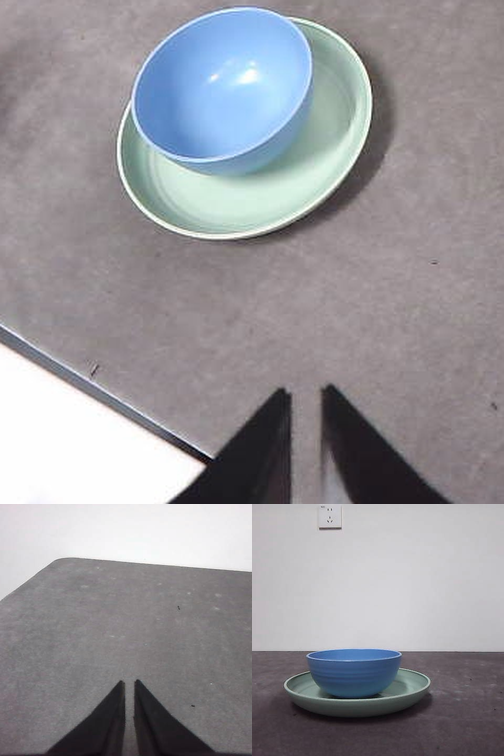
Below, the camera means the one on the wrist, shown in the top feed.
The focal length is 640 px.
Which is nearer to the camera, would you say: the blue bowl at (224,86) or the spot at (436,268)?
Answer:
The spot at (436,268)
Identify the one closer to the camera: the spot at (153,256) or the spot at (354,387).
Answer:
The spot at (354,387)
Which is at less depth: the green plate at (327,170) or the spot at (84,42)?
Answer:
The green plate at (327,170)
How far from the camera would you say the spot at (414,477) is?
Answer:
87 mm
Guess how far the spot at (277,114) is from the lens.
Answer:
479 mm
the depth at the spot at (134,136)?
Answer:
520 mm
